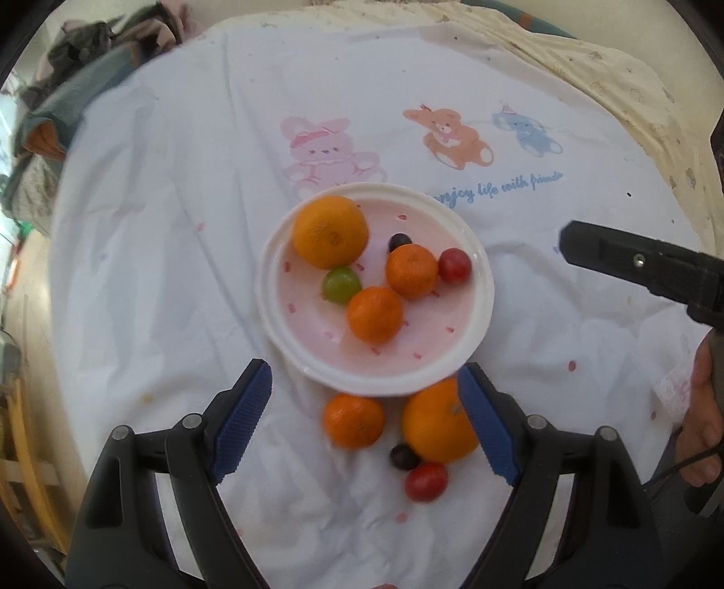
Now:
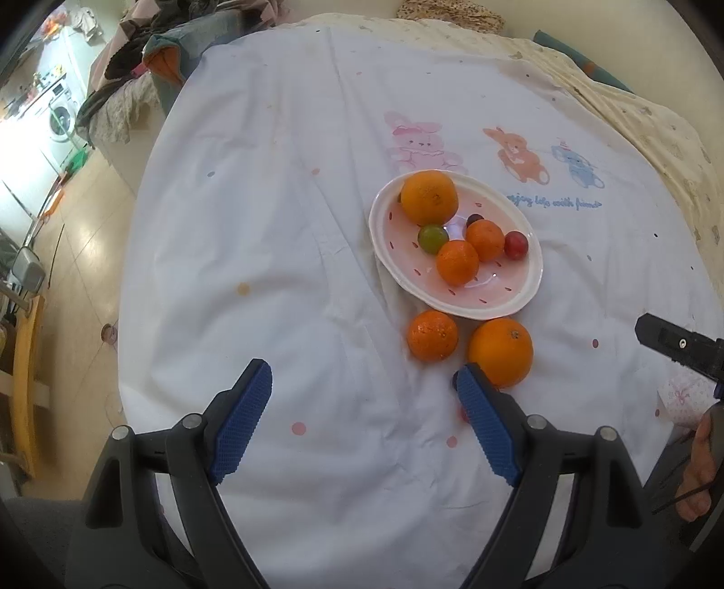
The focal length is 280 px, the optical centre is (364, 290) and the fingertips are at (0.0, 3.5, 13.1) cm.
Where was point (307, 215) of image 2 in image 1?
[195, 290]
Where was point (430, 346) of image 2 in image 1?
[350, 437]
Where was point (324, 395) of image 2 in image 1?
[249, 500]
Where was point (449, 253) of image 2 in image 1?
[360, 310]
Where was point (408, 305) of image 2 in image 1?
[320, 386]
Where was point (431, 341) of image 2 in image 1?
[350, 432]
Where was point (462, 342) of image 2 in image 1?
[394, 417]
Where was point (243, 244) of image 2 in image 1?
[137, 344]
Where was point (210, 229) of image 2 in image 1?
[108, 329]
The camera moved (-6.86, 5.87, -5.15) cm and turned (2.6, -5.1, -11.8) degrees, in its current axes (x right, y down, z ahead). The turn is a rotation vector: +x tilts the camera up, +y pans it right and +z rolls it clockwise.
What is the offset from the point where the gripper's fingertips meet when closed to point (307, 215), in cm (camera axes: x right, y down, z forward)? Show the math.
In image 1: (195, 290)
Lens distortion: too large to triangulate
Depth: about 27.2 cm
Right of the camera: about -5.7 cm
Down from the camera: about -7.6 cm
From the fingertips = (right, down, depth) - fingertips = (-5.7, -7.6, 27.2) - (0.0, 3.5, 13.1) = (-5.7, -11.1, 14.1) cm
Would closing now pinch that exact spot? no
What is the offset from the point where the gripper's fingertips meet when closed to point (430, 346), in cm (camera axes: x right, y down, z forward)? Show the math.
In image 1: (350, 437)
Lens distortion: too large to triangulate
Depth: about 21.5 cm
Right of the camera: about 5.3 cm
Down from the camera: about 4.4 cm
From the fingertips = (right, down, depth) - fingertips = (5.3, 4.4, 21.5) - (0.0, 3.5, 13.1) = (5.3, 0.9, 8.4) cm
Would closing now pinch that exact spot? no
